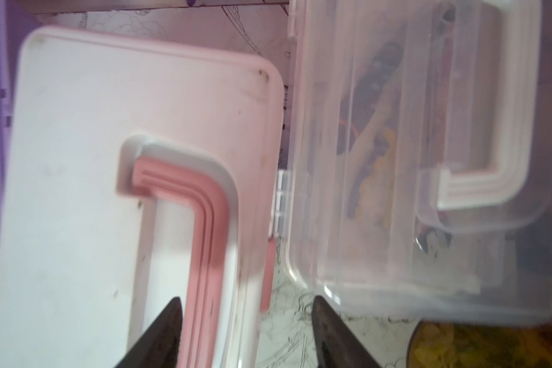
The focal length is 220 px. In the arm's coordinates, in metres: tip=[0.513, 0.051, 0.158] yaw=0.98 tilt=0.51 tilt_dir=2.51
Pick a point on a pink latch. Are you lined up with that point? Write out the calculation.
Pink latch: at (164, 181)
Going straight down, the gripper lands at: (248, 294)
Offset right in the picture ≈ -0.043 m
Offset up in the picture ≈ 0.054 m
Picture right, in the arm's axes = (cos(yaw), sin(yaw)) = (cos(0.98), sin(0.98)) = (0.557, 0.830)
Picture up, in the arm's axes = (-sin(yaw), cos(yaw)) = (-0.830, 0.557)
Move = offset right * picture right + offset up * picture up = -0.043 * (0.557, 0.830) + 0.054 * (-0.830, 0.557) = (-0.069, -0.006) m
Goal = tip + move = (0.513, 0.051) + (-0.069, -0.006) = (0.444, 0.045) m
Length of the move = sqrt((-0.069)^2 + (-0.006)^2) = 0.069 m
Lined up (within 0.02 m)? 0.069 >= 0.02, so no
